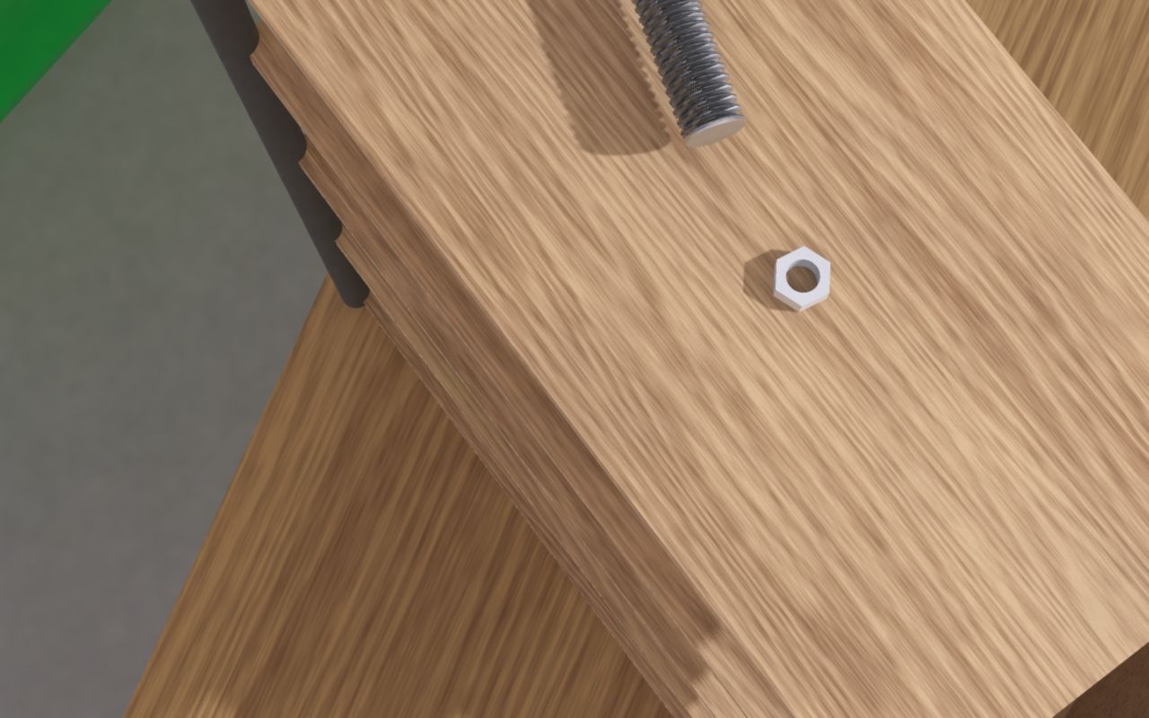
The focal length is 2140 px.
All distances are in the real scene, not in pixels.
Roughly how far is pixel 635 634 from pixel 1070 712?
0.934 feet

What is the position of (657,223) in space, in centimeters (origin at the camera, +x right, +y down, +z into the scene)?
(2.5, -4.1, 65.1)

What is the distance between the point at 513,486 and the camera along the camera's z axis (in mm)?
1207

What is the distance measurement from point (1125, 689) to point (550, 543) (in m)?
0.321

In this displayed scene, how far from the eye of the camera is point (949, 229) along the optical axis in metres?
0.650

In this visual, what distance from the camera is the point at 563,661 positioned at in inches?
47.16

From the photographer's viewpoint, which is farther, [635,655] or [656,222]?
[635,655]

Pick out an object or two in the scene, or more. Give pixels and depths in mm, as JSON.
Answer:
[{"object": "nut", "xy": [806, 261], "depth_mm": 642}]

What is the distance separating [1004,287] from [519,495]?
0.590 metres

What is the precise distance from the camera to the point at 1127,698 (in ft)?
3.505

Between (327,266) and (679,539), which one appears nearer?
(679,539)

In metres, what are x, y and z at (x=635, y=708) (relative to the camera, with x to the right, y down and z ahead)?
(0.034, 0.195, 1.193)

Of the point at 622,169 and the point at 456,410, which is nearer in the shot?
the point at 622,169

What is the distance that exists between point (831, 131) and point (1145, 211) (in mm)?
642

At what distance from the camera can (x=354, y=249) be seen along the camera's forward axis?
1088 mm

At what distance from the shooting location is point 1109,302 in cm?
64.6

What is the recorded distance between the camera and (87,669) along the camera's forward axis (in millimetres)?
2004

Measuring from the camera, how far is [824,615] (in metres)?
0.628
